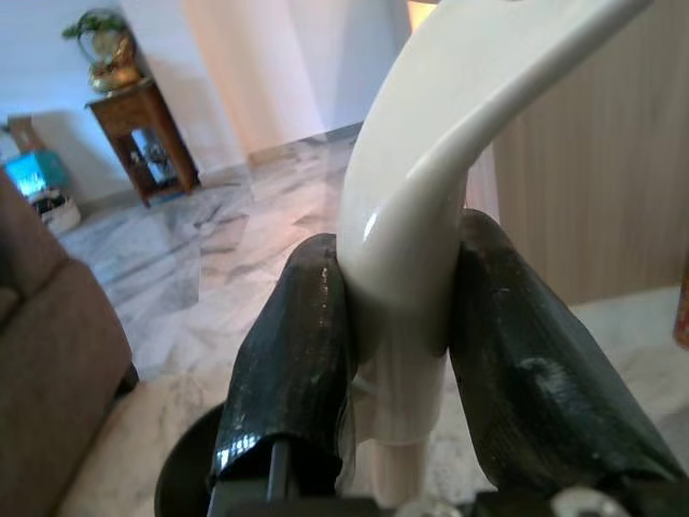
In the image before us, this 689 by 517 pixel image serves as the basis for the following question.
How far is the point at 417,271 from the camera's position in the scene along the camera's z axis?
68mm

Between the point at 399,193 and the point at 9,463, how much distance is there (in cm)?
108.3

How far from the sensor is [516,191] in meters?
0.931

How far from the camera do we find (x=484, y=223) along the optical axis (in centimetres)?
8.8

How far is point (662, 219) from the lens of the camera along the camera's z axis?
0.959 meters

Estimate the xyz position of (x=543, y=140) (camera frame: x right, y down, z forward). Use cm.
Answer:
(39.4, -22.1, 87.6)

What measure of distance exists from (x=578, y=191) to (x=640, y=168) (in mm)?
123

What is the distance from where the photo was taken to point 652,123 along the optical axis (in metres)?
0.861

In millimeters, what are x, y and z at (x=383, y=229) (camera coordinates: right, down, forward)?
(6, -3, 65)

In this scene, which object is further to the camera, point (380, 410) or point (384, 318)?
point (380, 410)

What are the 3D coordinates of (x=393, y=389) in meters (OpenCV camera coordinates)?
(0.010, 0.029, 0.092)

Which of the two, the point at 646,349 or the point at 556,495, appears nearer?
the point at 556,495

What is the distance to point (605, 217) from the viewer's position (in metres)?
0.958

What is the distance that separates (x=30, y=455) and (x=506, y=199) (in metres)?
1.111

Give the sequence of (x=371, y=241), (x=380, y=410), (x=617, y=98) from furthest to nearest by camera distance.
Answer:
(x=617, y=98) → (x=380, y=410) → (x=371, y=241)

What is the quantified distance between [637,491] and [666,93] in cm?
101.2

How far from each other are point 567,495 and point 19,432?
1.087 m

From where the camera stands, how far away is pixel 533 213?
95.8 cm

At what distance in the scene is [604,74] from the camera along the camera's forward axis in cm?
82.1

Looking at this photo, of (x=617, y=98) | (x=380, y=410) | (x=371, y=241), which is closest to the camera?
(x=371, y=241)

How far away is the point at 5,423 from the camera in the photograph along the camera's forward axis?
0.833 m

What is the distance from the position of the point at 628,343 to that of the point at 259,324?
1.104 meters

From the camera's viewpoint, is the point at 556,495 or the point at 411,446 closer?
the point at 556,495
